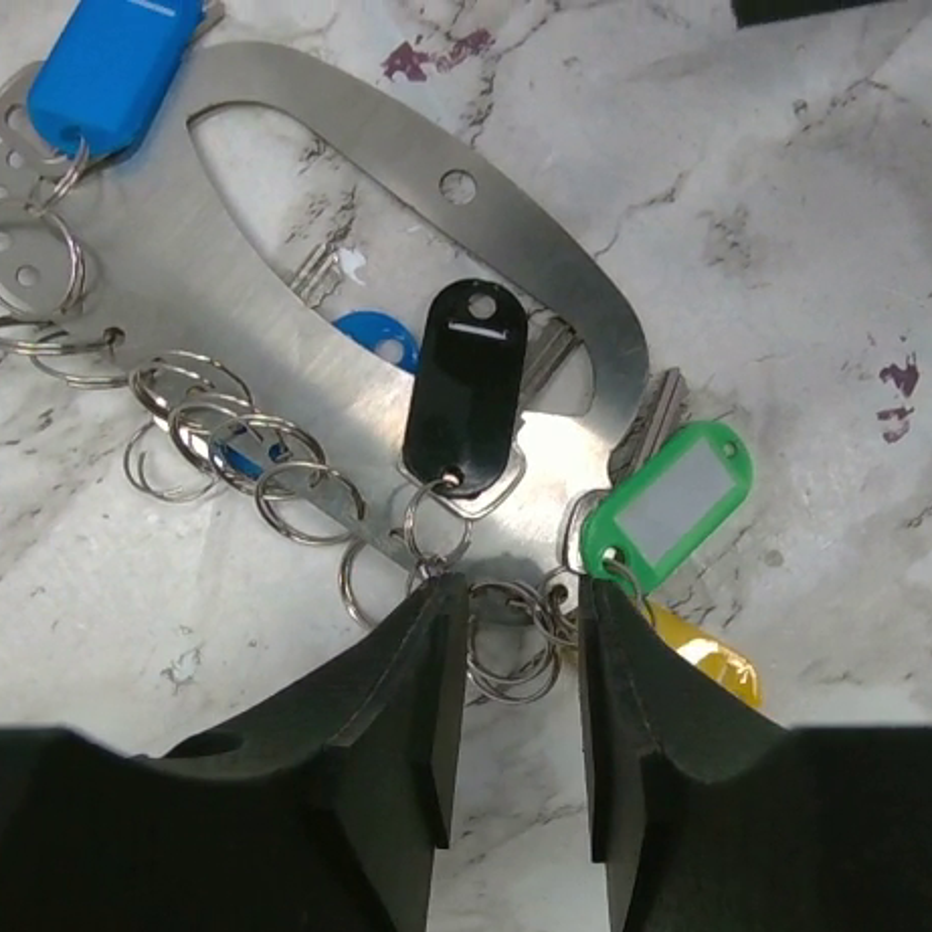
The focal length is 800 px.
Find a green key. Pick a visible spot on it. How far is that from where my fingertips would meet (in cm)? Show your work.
Where the fingertips would meet: pixel (522, 595), depth ≈ 14.9 cm
Green key: pixel (684, 494), depth ≈ 17.7 cm
Ahead = object depth - fingertip depth = 17.7 - 14.9 = 2.8 cm
Right of the fingertips ≈ 3.5 cm
Down from the fingertips ≈ -1.9 cm
Straight-line distance = √(ahead² + right² + down²) = √(2.8² + 3.5² + (-1.9)²) = 4.9 cm
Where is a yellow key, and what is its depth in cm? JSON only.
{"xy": [724, 662], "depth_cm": 18.2}
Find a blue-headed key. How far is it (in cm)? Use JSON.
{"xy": [104, 79], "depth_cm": 15.7}
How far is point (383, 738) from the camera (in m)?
0.09
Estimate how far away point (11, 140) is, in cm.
16.0
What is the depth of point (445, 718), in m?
0.14
